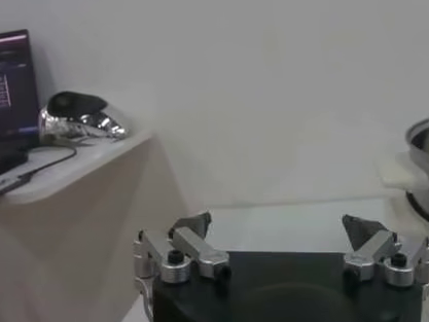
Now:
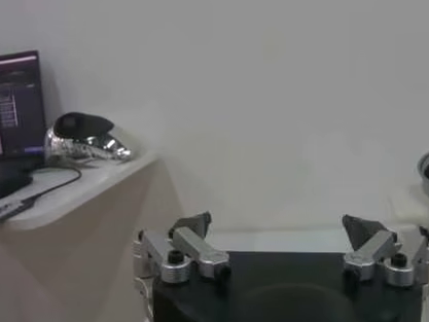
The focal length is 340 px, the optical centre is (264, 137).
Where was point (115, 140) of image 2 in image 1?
[110, 118]
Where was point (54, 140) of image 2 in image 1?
[47, 120]
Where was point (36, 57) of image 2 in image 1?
[26, 36]
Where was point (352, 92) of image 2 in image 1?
[344, 67]
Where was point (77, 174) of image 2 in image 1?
[72, 151]
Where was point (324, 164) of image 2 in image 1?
[317, 139]
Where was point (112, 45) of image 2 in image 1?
[103, 23]
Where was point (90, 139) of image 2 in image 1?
[84, 118]
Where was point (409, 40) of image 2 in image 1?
[401, 14]
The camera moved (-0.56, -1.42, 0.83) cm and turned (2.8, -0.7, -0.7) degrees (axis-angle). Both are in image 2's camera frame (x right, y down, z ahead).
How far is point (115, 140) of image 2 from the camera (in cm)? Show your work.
In image 1: (110, 118)
Lens distortion: small
Without the rotation = (110, 118) rotated by (-2.8, 0.7, 0.7) degrees = (115, 133)
Disparity in y = 133 − 140 = -7 px, too small to triangulate
Estimated depth ≈ 70.5 cm
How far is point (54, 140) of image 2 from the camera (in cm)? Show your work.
In image 1: (47, 120)
Lens distortion: small
Without the rotation = (47, 120) rotated by (-2.8, 0.7, 0.7) degrees = (53, 134)
Disparity in y = 134 − 140 = -6 px, too small to triangulate
Estimated depth ≈ 69.6 cm
